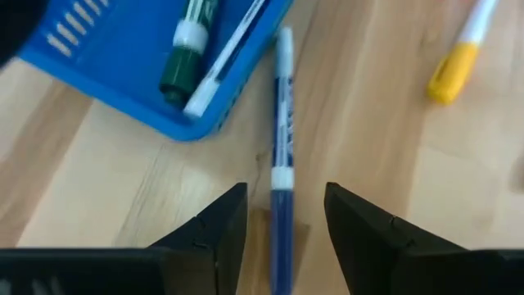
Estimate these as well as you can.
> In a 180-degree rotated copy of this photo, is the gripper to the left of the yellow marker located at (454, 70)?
no
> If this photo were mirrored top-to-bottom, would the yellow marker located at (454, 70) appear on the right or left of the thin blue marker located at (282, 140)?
right
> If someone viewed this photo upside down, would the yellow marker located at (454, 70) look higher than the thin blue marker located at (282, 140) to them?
no
